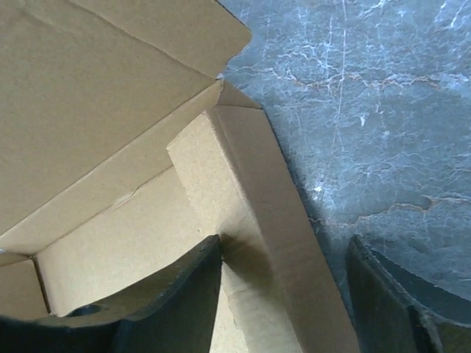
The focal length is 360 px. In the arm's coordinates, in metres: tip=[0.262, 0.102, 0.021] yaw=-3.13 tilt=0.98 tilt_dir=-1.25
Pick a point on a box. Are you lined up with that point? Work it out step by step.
Box: pixel (76, 83)
Spot straight below the gripper: (283, 242)
Offset right in the picture ≈ -0.035 m
Offset up in the picture ≈ 0.050 m
Picture right, in the arm's axes = (cos(yaw), sin(yaw)) = (cos(-3.13), sin(-3.13)) = (-1.000, -0.012)
Picture up, in the arm's axes = (-sin(yaw), cos(yaw)) = (0.012, -1.000)
Move = offset right × picture right + offset up × picture up = -0.035 × (-1.000, -0.012) + 0.050 × (0.012, -1.000) = (0.036, -0.050) m
Target = tip + move = (0.262, 0.102) + (0.036, -0.050) = (0.298, 0.052) m
Distance to move = √(0.036² + (-0.050)²) = 0.062 m
Lined up (within 0.02 m)? 0.062 ≥ 0.02, so no
